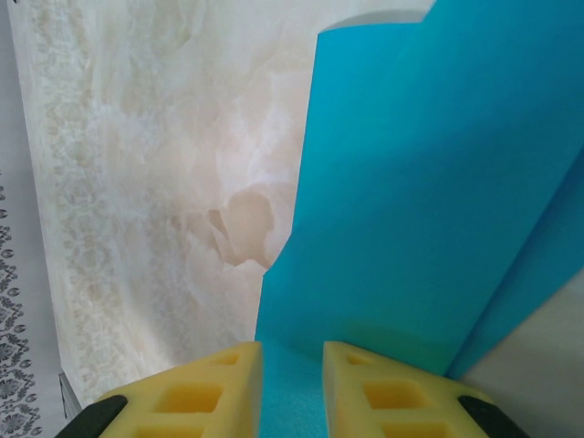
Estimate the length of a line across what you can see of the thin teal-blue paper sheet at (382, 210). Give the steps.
Actual size ≈ 5.3 cm
Edges: (298, 193), (529, 241)
Size in pixels = sqrt((529 - 298)^2 + (241 - 193)^2) = 236 px
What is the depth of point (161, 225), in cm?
17.5
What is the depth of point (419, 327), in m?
0.08
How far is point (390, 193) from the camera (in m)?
0.08
